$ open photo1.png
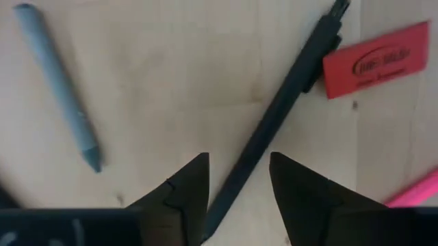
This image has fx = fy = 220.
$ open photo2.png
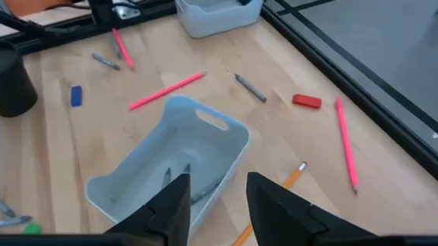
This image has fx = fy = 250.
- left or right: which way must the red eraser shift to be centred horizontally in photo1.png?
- Left
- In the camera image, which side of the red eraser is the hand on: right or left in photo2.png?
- Left
